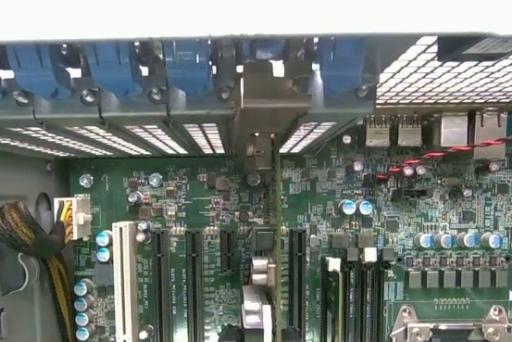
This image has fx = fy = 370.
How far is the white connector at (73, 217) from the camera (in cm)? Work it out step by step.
Actual size ~ 2.2 cm
Edges: (73, 197), (73, 238)
Size in pixels = 238 - 197 = 41 px
Distance = focal length * actual size / size in pixels = 370 * 2.2 / 41 = 19.9 cm
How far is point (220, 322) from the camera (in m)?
0.223
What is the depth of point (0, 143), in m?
0.145
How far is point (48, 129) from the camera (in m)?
0.125
